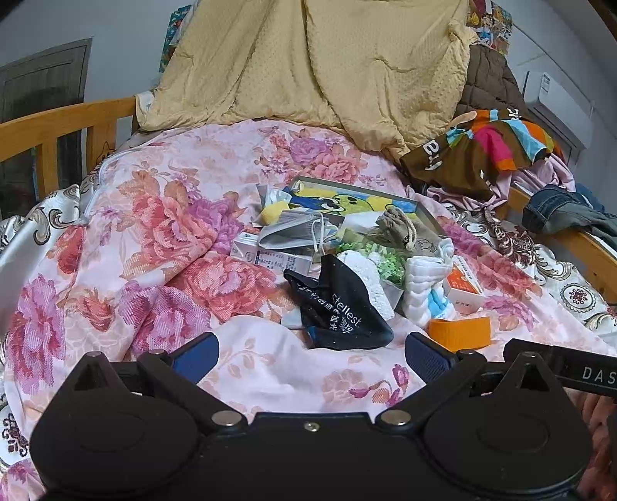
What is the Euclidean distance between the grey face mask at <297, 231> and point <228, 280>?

Measured point to point, the grey face mask at <297, 231> and point <228, 280> are 11.5 centimeters apart.

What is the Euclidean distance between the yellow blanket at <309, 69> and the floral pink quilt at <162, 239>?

Measured point to point, the yellow blanket at <309, 69> and the floral pink quilt at <162, 239> are 97.3 centimeters apart.

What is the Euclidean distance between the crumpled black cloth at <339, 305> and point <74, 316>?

Measured point to point, the crumpled black cloth at <339, 305> and point <74, 316> are 27.4 centimeters apart.

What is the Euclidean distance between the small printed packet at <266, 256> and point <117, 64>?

Measured point to point, the small printed packet at <266, 256> and point <117, 64> are 147.9 centimeters apart.

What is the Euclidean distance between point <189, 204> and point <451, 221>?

Measured point to point, point <189, 204> and point <451, 221> are 60.0 centimeters apart.

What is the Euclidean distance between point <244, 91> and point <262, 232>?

Measured point to point, point <244, 91> and point <262, 232> are 73.1 centimeters apart.

